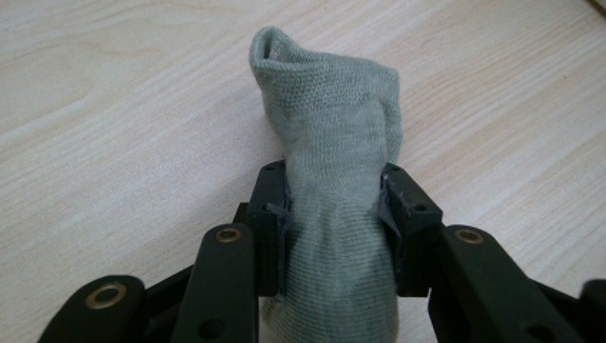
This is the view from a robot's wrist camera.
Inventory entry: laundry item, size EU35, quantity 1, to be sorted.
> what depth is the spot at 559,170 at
12.5 cm.
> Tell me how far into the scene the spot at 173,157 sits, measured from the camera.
About 11.8 cm.
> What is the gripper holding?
The gripper is holding a grey-green knitted sock.
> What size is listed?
Size EU35
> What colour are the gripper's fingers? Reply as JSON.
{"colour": "black"}
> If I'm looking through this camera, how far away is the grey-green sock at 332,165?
Estimated at 9.2 cm.
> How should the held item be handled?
Grip gently, avoid snagging or stretching.
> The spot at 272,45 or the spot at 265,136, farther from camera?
The spot at 265,136.
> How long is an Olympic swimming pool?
An Olympic swimming pool is 50 metres long.
